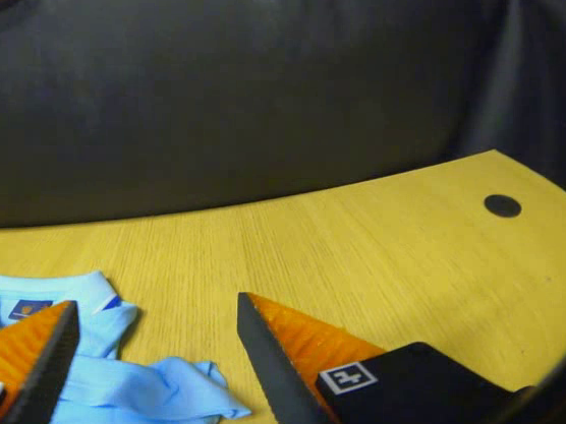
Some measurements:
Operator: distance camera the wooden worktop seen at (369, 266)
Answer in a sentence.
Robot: I'd say 29.7 cm.
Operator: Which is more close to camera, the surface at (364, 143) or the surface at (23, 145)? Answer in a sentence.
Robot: The surface at (23, 145) is in front.
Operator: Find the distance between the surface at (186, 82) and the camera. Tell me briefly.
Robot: Approximately 30.2 cm.
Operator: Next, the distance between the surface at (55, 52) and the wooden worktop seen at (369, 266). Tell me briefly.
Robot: Straight line: 39.8 cm.
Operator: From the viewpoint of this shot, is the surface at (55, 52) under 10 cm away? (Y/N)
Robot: N.
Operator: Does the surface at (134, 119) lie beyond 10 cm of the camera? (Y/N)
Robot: Y.
